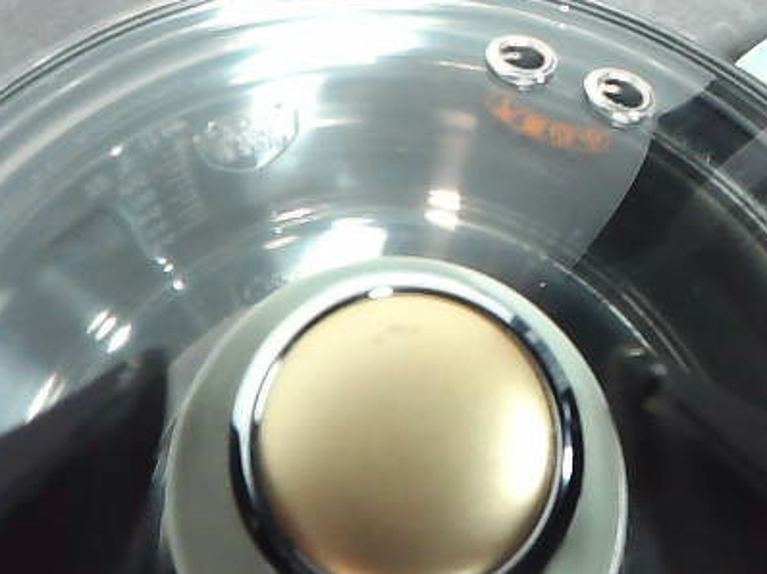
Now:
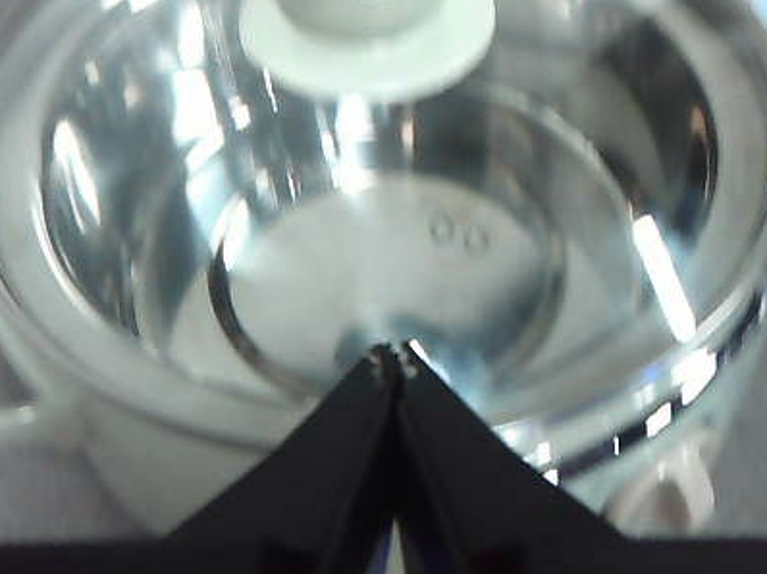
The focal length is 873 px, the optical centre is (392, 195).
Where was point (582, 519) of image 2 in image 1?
on the gripper
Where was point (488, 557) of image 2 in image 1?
on the gripper
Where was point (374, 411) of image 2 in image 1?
on the gripper
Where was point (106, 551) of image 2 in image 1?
on the gripper
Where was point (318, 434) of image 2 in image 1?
on the gripper
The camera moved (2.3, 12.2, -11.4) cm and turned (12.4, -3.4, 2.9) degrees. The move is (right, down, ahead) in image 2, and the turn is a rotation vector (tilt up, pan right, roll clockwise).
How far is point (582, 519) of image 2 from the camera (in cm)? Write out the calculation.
Match in image 1: it moves with the camera, so can't triangulate
Estimated depth: about 8.2 cm
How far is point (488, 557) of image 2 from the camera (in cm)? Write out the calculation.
Match in image 1: it moves with the camera, so can't triangulate
Estimated depth: about 6.7 cm
